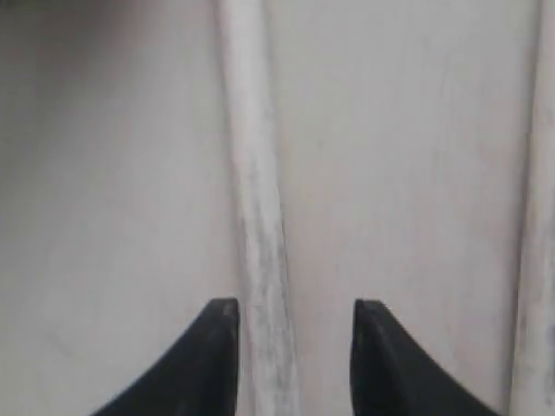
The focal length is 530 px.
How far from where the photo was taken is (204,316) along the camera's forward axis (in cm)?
10.6

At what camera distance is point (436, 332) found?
162 mm

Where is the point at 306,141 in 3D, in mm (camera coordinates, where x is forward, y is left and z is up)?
(168, -9, 21)

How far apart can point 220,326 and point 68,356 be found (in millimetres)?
99

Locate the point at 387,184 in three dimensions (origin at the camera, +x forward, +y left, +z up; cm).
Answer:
(16.4, -3.4, 0.7)

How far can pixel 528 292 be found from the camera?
155 millimetres

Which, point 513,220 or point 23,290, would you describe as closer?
point 513,220

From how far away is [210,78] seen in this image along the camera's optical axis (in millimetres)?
172

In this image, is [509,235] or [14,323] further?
[14,323]

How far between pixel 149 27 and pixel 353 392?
0.422ft

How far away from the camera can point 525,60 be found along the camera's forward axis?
159 millimetres

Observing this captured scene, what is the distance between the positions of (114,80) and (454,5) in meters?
0.110

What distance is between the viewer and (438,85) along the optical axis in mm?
162

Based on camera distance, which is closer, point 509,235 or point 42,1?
point 509,235

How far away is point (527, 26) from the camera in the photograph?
0.159 m

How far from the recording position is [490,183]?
0.160 m

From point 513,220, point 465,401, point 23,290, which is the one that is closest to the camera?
point 465,401

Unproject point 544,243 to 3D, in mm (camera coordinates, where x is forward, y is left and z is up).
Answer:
(156, -78, -10)

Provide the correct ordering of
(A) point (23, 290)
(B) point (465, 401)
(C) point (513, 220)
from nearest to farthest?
(B) point (465, 401) < (C) point (513, 220) < (A) point (23, 290)

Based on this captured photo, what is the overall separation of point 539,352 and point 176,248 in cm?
11.3

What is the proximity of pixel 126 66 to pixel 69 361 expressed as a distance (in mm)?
97

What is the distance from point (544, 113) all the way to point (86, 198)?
5.64 inches

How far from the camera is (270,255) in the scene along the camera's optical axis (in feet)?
0.553
